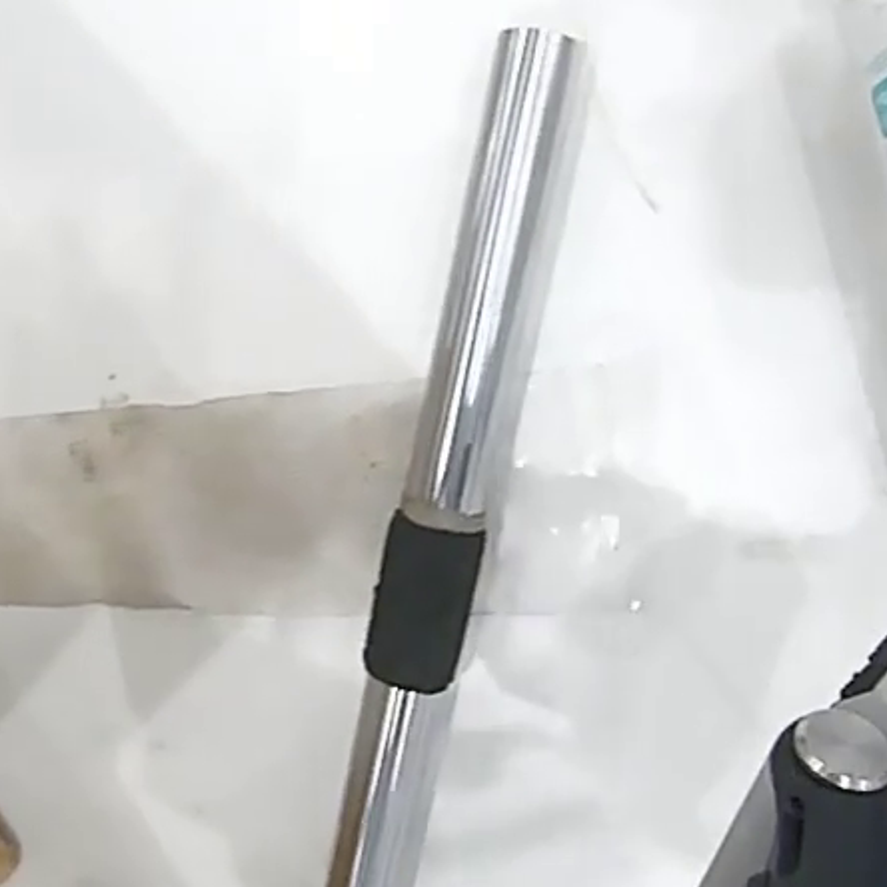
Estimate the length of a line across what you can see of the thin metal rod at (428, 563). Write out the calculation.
Real size ≈ 1.9 cm
Opposite edges: (383, 553), (481, 575)
Size in pixels = sqrt((481 - 383)^2 + (575 - 553)^2) = 100 px
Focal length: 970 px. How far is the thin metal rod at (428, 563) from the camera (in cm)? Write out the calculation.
Distance = focal length * real size / size in pixels = 970 * 1.9 / 100 = 18.4 cm
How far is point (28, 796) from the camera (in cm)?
24.4
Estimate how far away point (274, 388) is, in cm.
21.0
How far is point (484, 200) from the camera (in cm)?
18.8
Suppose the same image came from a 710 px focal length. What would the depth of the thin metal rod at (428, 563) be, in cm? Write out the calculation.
Distance = focal length * real size / size in pixels = 710 * 1.9 / 100 = 13.5 cm
